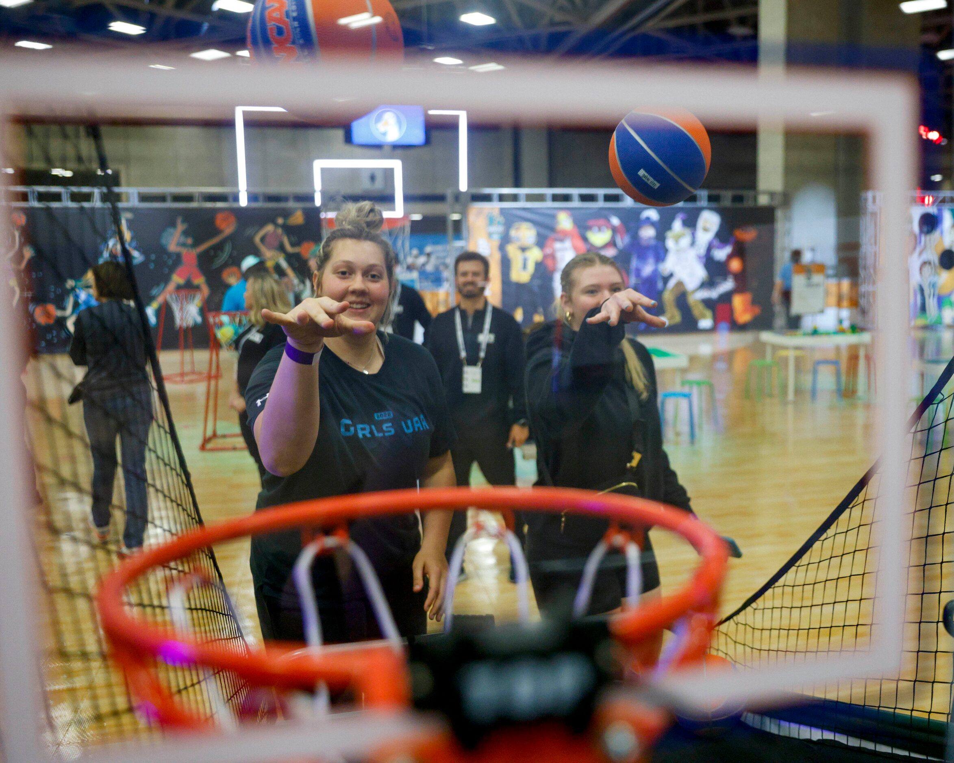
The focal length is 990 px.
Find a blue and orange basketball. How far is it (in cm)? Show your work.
Position in the image: (659, 155)
Edge pixels: (609, 165), (711, 147)
Size in pixels = √((711 − 609)² + (165 − 147)²) = 104 px
Actual size ≈ 19.0 cm
Distance from the camera = focal length × actual size / size in pixels = 990 × 19.0 / 104 = 180.9 cm
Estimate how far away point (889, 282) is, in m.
1.590
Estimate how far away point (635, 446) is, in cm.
205.1
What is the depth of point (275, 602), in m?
1.726
